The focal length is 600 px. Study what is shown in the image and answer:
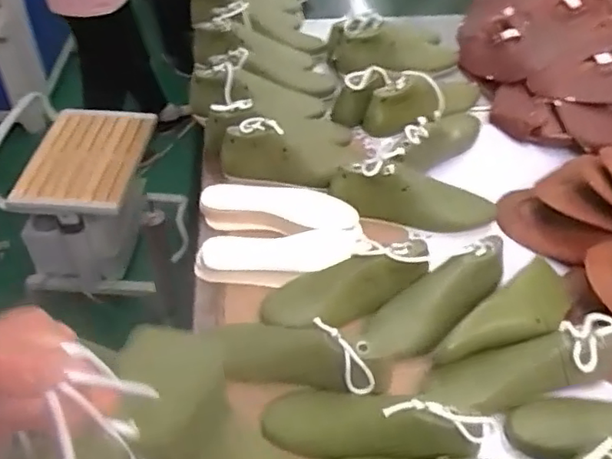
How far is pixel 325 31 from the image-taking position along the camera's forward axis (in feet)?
4.532

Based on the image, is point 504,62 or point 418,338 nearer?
point 418,338

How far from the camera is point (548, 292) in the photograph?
841mm

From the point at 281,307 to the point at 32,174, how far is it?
98.5cm

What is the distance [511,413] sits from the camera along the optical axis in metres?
0.728

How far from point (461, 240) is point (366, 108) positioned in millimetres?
297

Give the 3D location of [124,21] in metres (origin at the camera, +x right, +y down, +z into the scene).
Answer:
(-0.608, -0.694, 1.949)

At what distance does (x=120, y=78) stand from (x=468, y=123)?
1.480 meters

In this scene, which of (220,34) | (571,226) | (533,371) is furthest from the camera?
(220,34)

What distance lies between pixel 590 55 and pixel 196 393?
1033mm

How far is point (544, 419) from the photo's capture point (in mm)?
714

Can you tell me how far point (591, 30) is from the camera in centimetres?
120.5

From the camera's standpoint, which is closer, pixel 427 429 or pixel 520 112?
pixel 427 429

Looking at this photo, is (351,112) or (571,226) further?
(351,112)

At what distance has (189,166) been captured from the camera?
2.082 m

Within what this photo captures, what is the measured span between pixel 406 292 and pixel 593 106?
0.534 metres

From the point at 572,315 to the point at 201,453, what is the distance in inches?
23.71

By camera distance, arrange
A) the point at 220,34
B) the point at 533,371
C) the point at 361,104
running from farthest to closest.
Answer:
1. the point at 220,34
2. the point at 361,104
3. the point at 533,371

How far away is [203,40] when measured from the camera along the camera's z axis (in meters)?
1.226

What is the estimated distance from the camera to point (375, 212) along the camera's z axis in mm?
956

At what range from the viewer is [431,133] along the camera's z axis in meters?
1.005

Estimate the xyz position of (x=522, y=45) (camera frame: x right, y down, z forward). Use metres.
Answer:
(0.438, -0.374, 1.220)

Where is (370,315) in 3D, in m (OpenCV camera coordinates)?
(0.089, 0.119, 0.843)
